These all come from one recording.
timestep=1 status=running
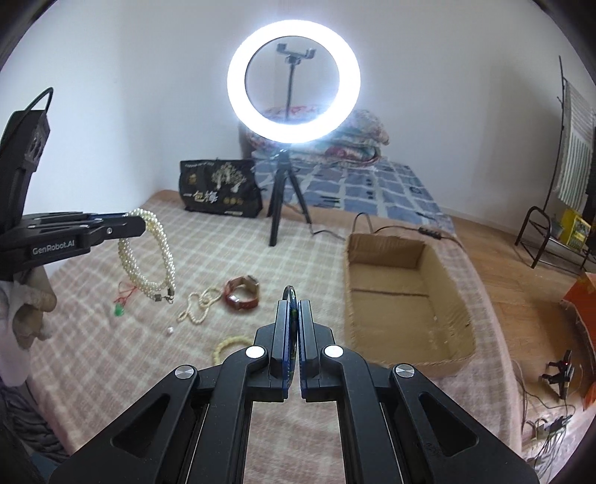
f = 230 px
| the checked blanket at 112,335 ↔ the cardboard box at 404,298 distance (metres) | 0.481 |
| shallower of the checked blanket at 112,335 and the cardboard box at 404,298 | checked blanket |
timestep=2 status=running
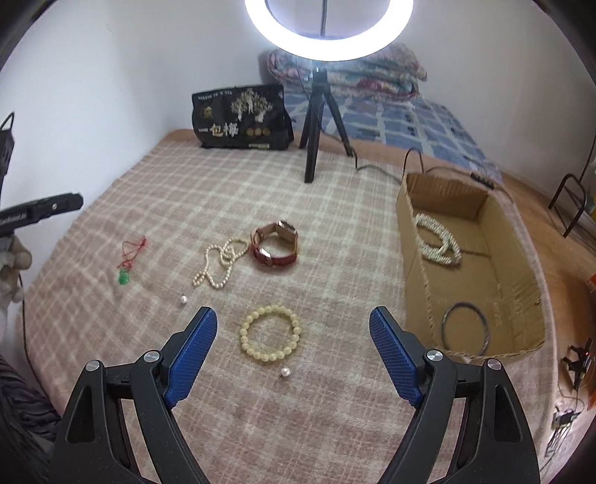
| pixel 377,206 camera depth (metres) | 0.331 |
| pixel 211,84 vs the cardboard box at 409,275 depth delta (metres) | 0.432 |
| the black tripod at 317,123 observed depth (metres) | 0.342 |
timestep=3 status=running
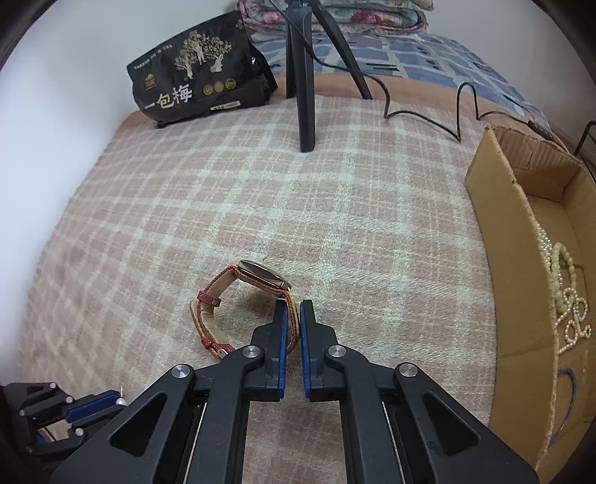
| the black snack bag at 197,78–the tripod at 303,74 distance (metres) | 0.179 |
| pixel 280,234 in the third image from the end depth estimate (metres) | 0.513 |
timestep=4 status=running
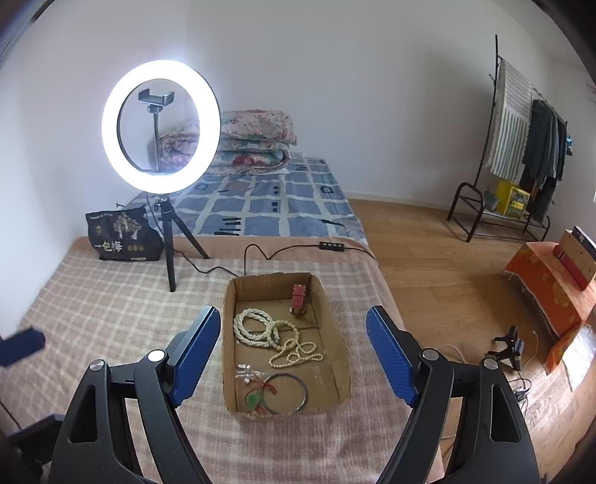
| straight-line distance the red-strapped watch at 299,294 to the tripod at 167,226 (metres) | 0.307 |
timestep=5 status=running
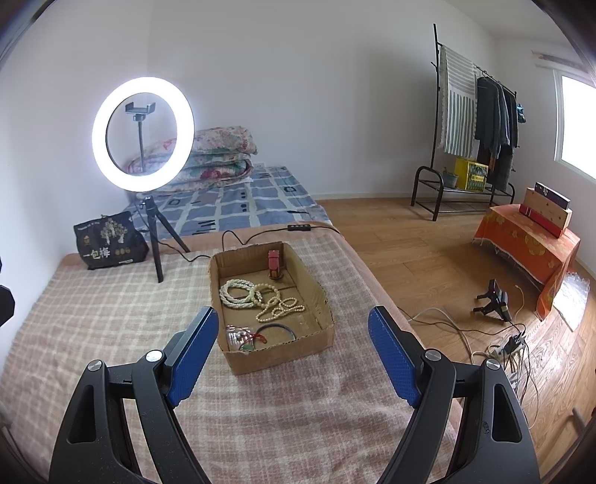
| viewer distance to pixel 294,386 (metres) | 0.279 |
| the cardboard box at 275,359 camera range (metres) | 0.292 |
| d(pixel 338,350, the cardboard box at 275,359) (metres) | 0.103 |
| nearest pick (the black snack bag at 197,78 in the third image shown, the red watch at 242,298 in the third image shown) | red watch |
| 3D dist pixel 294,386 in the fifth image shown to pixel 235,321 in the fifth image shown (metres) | 0.159 |
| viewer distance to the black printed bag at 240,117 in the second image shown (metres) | 0.428 |
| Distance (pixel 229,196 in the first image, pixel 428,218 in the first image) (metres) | 0.627 |
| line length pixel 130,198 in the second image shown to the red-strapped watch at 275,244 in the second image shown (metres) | 0.345 |
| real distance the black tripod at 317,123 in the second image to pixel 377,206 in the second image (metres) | 0.170 |
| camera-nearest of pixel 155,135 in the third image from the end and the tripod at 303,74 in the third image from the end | tripod at 303,74 in the third image from the end |
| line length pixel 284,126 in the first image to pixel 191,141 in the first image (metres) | 0.586 |
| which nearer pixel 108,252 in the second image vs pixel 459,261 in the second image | pixel 459,261 in the second image |
